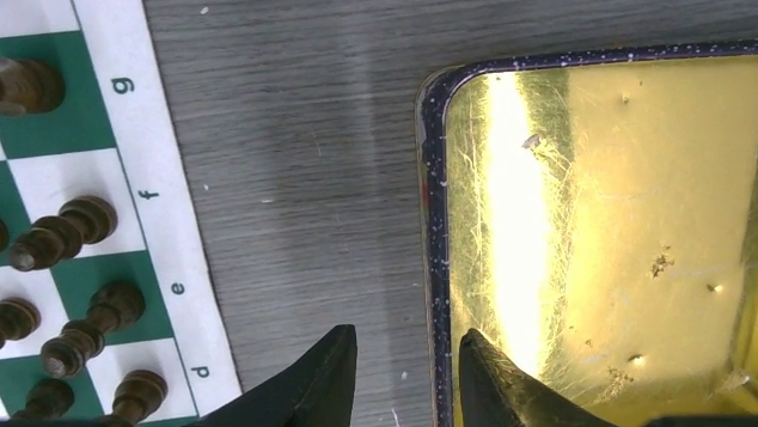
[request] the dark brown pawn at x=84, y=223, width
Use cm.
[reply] Probably around 1.4 centimeters.
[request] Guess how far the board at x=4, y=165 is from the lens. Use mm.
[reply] It's roughly 175 millimeters from the lens.
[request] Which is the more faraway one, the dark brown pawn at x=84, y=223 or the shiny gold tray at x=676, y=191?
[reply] The shiny gold tray is further.
